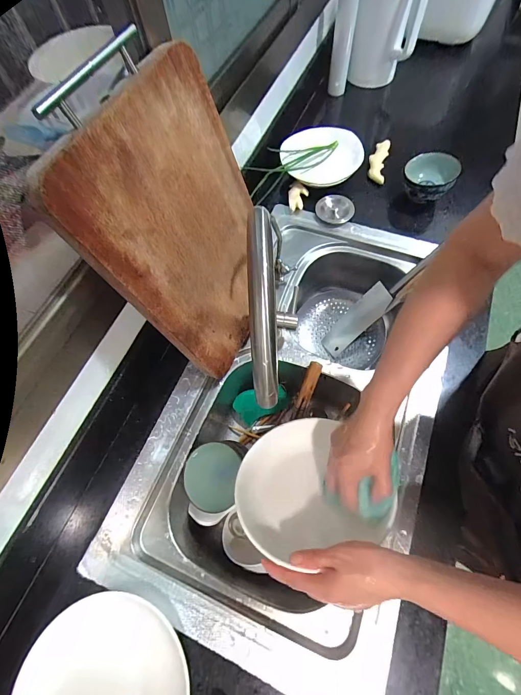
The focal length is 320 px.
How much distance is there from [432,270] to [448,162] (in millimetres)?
486

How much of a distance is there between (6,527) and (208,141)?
0.641 meters

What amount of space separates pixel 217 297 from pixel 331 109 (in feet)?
2.673

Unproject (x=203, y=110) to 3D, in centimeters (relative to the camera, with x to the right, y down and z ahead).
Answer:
(-7.0, -29.2, 39.2)

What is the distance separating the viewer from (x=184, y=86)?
0.361 meters

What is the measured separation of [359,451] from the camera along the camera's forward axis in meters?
0.394

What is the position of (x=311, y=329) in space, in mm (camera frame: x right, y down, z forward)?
(127, -45, 793)

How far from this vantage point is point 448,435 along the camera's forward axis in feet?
1.717

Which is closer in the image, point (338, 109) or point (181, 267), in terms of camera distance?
point (181, 267)

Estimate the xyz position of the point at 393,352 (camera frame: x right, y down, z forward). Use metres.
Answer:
(0.167, 0.006, 0.401)

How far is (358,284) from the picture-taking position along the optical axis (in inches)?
32.93

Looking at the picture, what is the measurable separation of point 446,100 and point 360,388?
1.196 m

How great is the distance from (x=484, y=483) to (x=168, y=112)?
630 millimetres

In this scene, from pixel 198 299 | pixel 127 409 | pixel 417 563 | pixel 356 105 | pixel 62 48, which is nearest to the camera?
pixel 417 563

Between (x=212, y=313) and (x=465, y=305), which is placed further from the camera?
(x=212, y=313)

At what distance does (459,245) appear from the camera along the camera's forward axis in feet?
1.121

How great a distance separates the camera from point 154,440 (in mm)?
537

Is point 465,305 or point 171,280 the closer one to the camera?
point 465,305

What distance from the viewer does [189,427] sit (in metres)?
0.562

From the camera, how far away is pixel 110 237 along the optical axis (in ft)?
1.082

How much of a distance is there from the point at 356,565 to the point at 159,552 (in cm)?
30.8

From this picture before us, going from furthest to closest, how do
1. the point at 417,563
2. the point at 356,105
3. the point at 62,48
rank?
the point at 356,105 → the point at 62,48 → the point at 417,563

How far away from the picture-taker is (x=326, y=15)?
76.6cm
